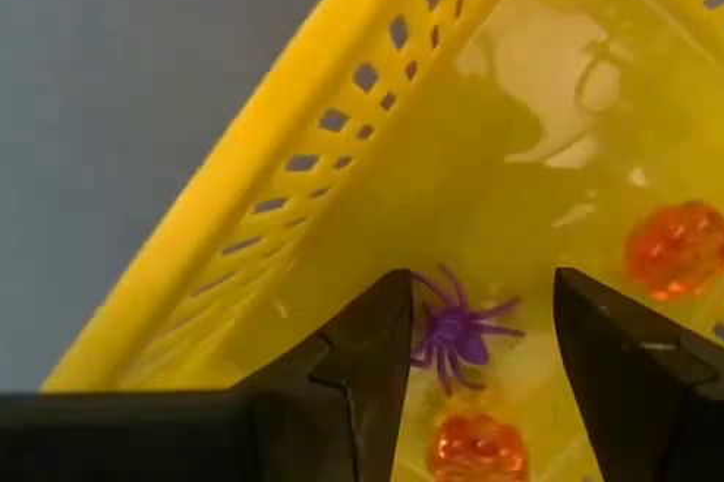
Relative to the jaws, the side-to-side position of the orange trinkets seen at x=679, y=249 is 4.5 cm to the right.
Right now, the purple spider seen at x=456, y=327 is 0.8 cm from the gripper tips.
